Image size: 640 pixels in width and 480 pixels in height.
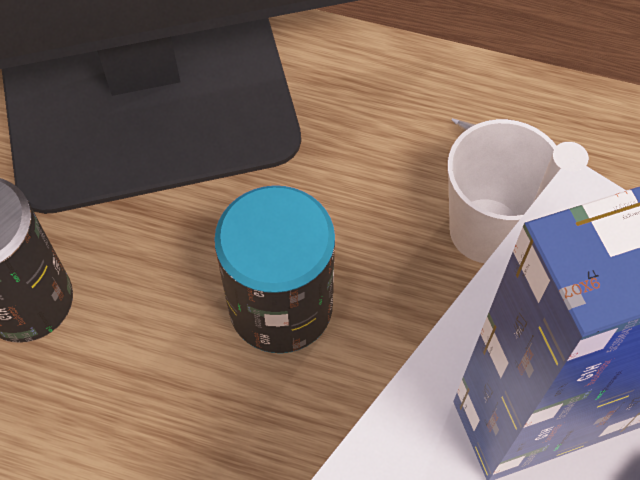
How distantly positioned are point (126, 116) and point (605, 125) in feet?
1.235

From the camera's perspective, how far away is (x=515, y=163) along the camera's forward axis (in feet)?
2.221

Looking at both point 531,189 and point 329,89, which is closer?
point 531,189

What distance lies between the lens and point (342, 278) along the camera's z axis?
0.690 metres

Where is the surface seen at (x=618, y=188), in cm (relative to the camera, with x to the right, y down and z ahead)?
(14.7, -2.5, 47.1)

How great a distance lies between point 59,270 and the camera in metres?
0.643

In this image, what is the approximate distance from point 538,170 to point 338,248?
0.154 meters

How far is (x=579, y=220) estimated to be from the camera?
0.274 meters

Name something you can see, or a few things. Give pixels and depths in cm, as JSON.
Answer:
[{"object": "cup", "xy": [493, 182], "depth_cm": 70.0}, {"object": "monitor", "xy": [142, 95], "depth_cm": 75.3}]

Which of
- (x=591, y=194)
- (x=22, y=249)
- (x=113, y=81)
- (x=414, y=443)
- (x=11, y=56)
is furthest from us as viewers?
(x=113, y=81)

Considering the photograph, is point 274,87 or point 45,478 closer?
point 45,478

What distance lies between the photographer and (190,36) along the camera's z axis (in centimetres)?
78.1

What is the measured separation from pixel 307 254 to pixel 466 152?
0.154 m

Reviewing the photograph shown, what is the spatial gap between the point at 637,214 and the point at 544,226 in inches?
1.08

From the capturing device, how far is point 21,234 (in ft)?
1.874

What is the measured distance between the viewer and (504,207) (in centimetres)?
71.3

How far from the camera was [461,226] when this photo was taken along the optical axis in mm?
660

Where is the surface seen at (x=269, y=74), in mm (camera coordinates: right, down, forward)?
(-40, -132, 763)
